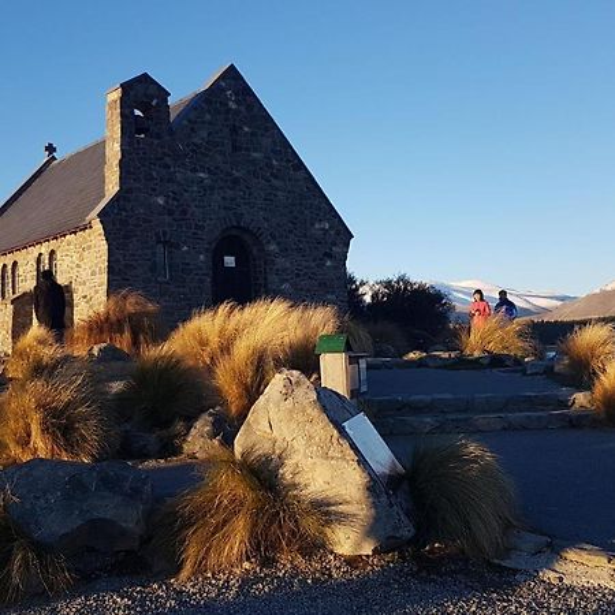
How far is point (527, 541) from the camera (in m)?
5.148
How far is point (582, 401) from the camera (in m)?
10.438
